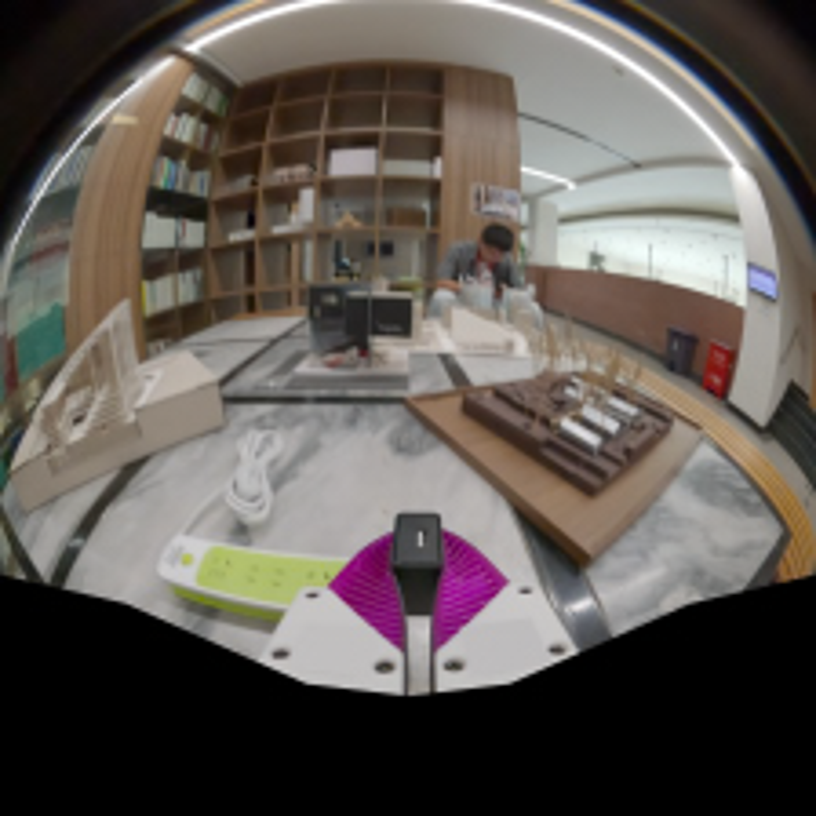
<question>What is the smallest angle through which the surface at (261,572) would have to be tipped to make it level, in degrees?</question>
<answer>2°</answer>
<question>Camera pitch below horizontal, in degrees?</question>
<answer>26°</answer>
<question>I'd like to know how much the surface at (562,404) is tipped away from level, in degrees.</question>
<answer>1°</answer>
